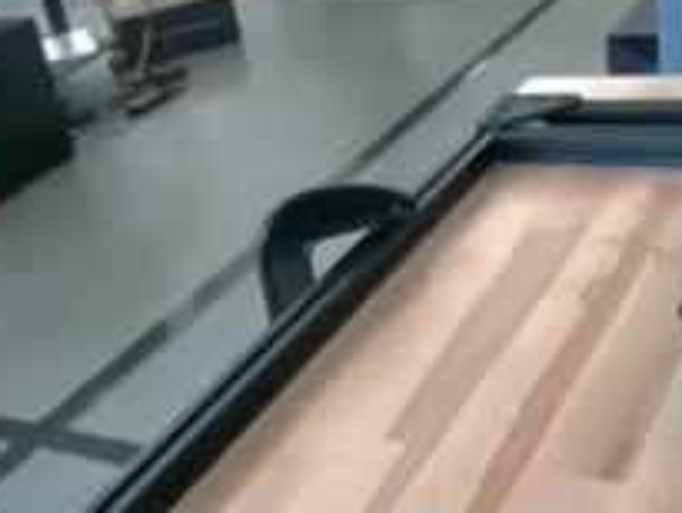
Between the point at 364,358 and the point at 450,184, what's the distance in m? A rough figure will do. 0.2
Checking: how far is the point at 357,8 from my camera right now in m? A rough figure will do. 5.2
The point at 214,78 and the point at 450,184: which one is nearer to the camera? point at 450,184
Does the point at 680,474 or the point at 440,124 sit farther from the camera? point at 440,124
Need depth of the point at 197,334 from the camera. I need it in m. A rough figure will do. 2.6
How far back from the lens is the point at 364,358 in m? A rough figure will do. 0.6
